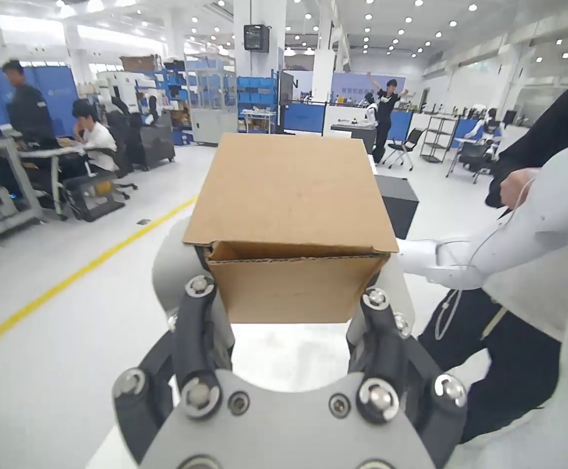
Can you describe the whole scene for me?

A gripper with dark fingers is at a closed-up brown cardboard box, with a white robot arm and a person in dark trousers off to the right. Behind it is a bright, open workshop with a white floor and a yellow line on the left. People are sitting and standing around desks and equipment in the background.

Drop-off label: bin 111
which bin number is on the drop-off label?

The drop-off label says bin 111.

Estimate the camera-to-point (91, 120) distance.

2.48 metres

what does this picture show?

It's a gripper camera view of a brown cardboard box in front of the fingers, in a large, bright workshop with people in the background.

